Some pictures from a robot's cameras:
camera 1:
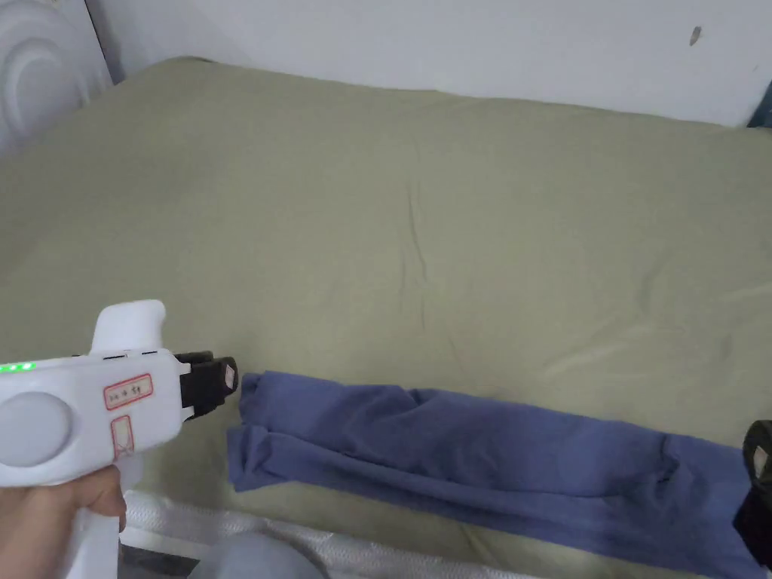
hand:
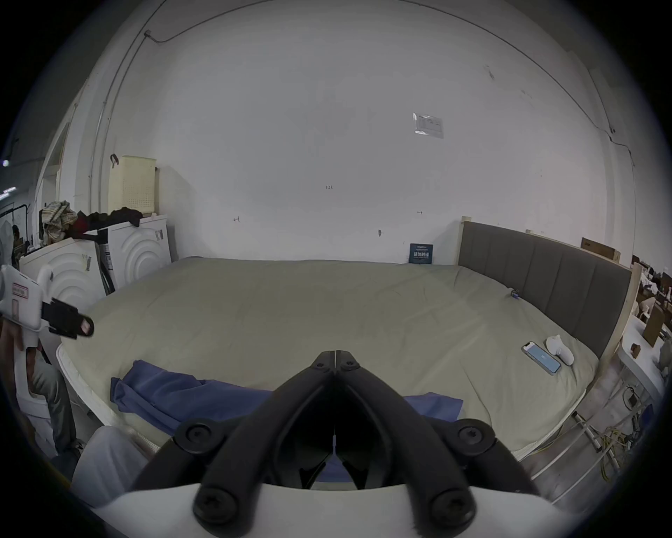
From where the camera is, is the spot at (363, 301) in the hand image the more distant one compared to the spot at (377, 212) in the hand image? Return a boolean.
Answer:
false
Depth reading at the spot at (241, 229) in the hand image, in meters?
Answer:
1.263 m
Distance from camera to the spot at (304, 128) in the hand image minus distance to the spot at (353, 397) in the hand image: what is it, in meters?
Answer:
0.998 m
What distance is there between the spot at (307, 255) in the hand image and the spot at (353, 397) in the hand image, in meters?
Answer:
1.266 m
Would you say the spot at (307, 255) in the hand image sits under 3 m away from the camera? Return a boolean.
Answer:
true
